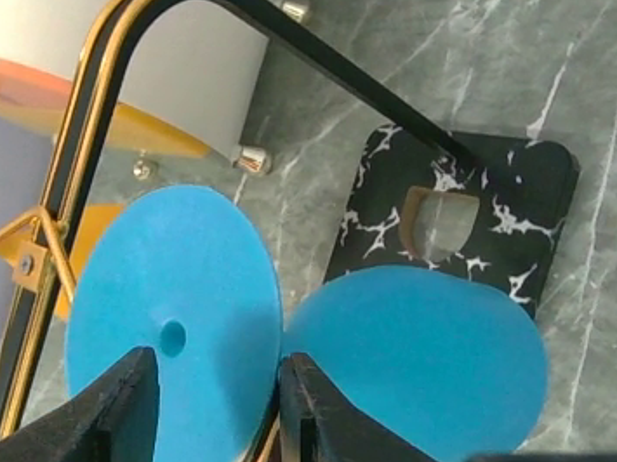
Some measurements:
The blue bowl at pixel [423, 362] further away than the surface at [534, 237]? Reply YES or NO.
NO
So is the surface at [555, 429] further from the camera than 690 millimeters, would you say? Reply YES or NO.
NO
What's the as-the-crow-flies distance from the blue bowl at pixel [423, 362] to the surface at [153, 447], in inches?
4.6 inches
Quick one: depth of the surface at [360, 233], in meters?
0.469 meters
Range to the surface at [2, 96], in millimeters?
451 millimeters
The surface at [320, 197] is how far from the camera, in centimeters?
52.1 centimeters
